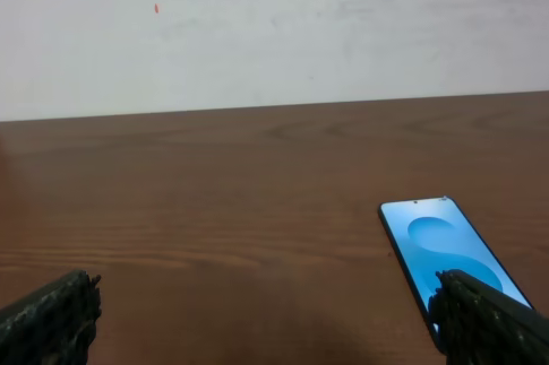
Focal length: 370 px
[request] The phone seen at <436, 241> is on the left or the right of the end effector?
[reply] right
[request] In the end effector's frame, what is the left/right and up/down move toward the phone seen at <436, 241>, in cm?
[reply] right by 15.0 centimeters, then down by 12.7 centimeters
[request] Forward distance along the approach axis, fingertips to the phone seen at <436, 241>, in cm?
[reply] 18.2 centimeters
